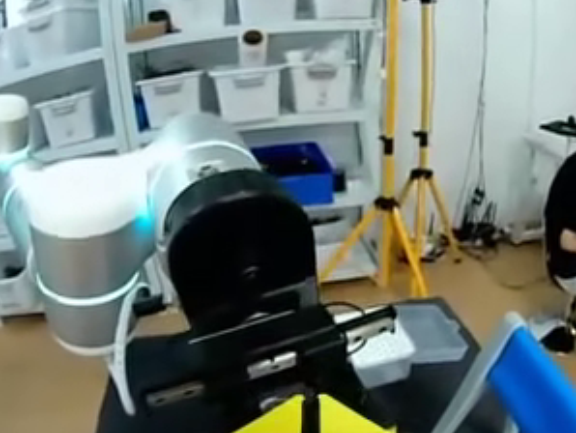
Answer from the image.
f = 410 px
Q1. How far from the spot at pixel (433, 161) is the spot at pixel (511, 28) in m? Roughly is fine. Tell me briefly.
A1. Around 1.1 metres.

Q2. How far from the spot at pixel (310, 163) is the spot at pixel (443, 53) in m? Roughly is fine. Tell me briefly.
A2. Around 1.1 metres.

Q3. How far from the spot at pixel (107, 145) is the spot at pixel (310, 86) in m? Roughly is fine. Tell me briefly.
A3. Around 1.0 metres.

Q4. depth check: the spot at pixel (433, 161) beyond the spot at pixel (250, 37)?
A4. Yep

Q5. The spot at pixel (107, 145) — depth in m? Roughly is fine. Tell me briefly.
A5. Depth: 1.7 metres.

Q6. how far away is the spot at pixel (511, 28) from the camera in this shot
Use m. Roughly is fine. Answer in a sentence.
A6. It's roughly 2.2 metres from the lens.

